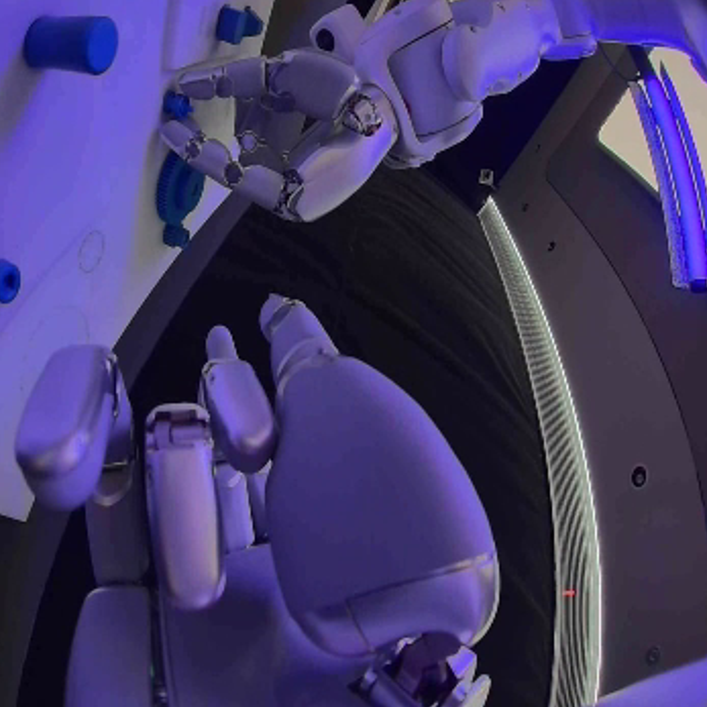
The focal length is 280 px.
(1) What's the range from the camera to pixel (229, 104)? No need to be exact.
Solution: around 22cm
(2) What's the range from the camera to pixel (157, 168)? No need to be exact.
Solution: around 16cm
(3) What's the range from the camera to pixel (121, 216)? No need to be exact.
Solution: around 14cm
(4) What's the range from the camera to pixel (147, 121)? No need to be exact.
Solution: around 12cm
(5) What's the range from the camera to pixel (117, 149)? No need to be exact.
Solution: around 11cm
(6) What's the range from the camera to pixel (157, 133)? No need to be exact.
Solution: around 14cm
